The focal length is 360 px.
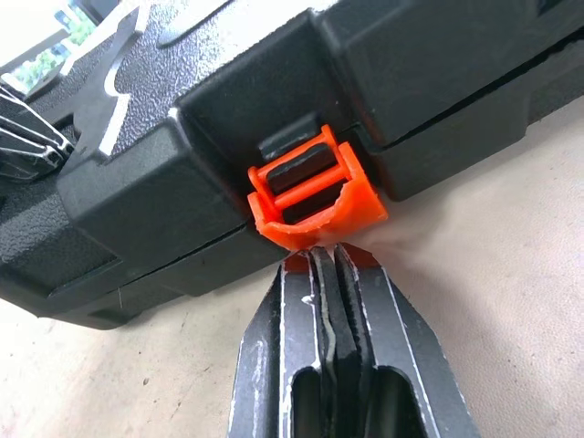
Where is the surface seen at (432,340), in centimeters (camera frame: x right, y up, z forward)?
(2.5, -2.0, 6.2)

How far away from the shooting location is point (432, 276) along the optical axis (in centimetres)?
9.6

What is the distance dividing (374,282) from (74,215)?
74mm

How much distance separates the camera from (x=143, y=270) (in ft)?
0.353

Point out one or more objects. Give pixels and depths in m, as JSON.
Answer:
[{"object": "orange latch", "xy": [310, 192], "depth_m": 0.089}]

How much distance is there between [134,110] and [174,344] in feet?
0.278

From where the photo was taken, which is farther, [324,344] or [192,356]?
[192,356]

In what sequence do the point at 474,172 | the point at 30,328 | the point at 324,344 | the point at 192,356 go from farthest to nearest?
the point at 30,328
the point at 192,356
the point at 474,172
the point at 324,344

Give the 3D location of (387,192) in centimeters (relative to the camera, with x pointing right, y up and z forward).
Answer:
(2.9, 0.9, 10.6)

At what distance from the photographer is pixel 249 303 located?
0.406ft

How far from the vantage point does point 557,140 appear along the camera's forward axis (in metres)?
0.098

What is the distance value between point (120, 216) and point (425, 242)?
0.082 m

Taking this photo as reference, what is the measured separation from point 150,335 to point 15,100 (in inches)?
3.67

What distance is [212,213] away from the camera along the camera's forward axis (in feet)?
0.303

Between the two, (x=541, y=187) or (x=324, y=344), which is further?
(x=541, y=187)

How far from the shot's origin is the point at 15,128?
99 millimetres

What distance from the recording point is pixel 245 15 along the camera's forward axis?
0.090 metres

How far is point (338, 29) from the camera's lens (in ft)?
0.225
